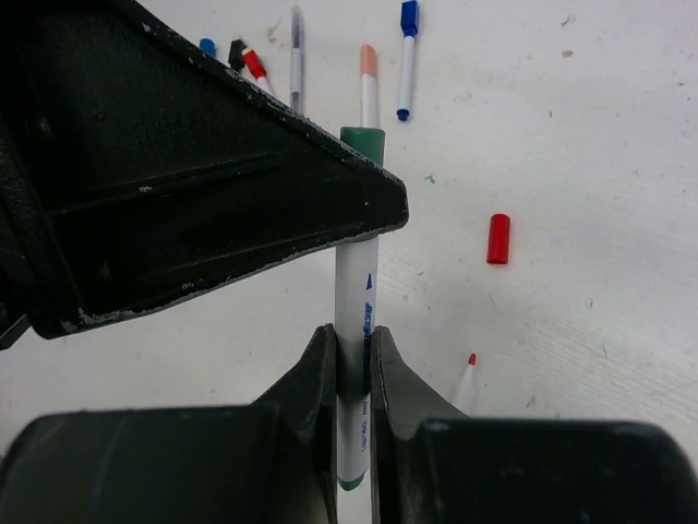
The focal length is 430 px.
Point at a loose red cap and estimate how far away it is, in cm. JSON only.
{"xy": [498, 238], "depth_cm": 26.7}
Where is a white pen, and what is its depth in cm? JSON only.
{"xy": [356, 289], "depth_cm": 12.5}
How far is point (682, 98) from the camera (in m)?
0.257
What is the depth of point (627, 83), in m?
0.271
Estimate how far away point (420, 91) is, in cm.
32.7
